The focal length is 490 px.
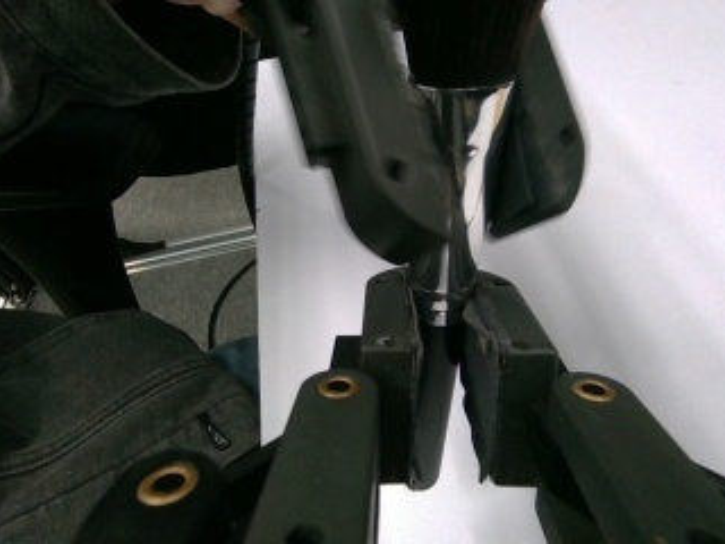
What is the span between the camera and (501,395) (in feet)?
0.234

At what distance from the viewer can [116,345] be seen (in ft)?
1.001

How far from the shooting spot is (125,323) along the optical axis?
12.56 inches

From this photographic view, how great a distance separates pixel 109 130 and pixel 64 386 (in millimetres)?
174

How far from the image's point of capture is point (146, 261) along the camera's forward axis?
1.337 metres

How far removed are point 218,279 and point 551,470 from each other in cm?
126.0

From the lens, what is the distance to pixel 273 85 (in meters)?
0.422

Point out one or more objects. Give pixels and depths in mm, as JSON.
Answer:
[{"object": "silver ferrule", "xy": [458, 125], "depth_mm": 72}]

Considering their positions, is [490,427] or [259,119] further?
[259,119]

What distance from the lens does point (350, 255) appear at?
0.276m

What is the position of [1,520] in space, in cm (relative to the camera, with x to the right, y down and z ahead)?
(-16.8, 11.6, 23.7)

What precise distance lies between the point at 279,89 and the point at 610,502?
0.417 m

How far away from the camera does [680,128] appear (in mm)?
297

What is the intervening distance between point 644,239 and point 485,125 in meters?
0.213

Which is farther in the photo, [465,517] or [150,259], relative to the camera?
[150,259]

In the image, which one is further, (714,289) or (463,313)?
(714,289)

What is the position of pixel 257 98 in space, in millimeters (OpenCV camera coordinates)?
(-85, -141, 405)

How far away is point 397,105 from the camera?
2.80 inches
